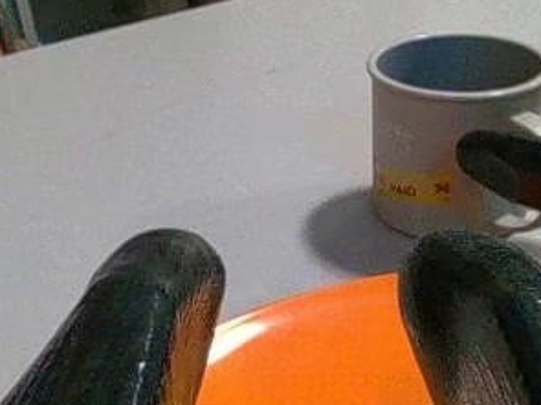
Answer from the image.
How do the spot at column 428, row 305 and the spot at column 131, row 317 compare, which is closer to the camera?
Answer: That's the spot at column 131, row 317.
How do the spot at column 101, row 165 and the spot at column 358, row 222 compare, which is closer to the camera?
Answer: That's the spot at column 358, row 222.
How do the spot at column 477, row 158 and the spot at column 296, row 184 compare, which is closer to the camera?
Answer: That's the spot at column 477, row 158.
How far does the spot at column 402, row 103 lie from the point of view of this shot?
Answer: 33 cm or so.
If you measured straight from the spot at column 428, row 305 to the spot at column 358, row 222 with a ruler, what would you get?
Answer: About 29 cm, straight-line.
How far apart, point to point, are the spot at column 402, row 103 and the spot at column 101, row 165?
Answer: I get 20 cm.
